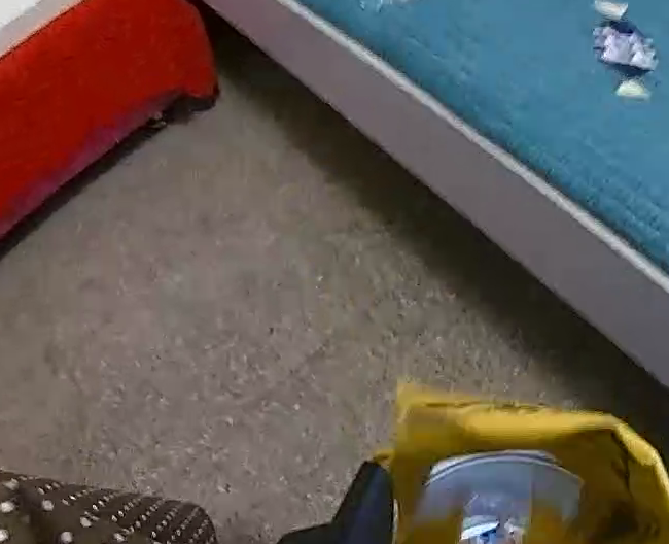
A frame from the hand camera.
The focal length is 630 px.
Operator: Is the spot at pixel 357,449 or the spot at pixel 137,353 the nearer one?
Robot: spot at pixel 357,449
Operator: Estimate the distance between the camera and the spot at pixel 300,519. Use metres. Just the number.
Robot: 0.800
Operator: Distance of the spot at pixel 398,304 from camera < 2 m?
Robot: yes
Operator: The spot at pixel 85,134 vs the spot at pixel 572,81, which is nearer the lens?
Robot: spot at pixel 572,81
Operator: If I'm looking through this camera, how far away is the spot at pixel 91,407 in metres? Just the number.
Robot: 0.953
